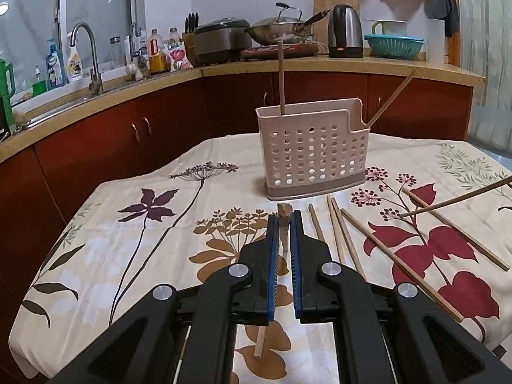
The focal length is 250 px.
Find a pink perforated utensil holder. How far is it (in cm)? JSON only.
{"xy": [315, 147], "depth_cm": 38.1}
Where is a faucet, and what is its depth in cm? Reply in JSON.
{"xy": [95, 87], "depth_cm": 88.9}
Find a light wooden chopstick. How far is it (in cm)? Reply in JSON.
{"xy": [393, 96], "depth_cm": 35.6}
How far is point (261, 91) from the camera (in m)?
0.951
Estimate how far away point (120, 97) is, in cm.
67.0
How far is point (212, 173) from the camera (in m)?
0.506
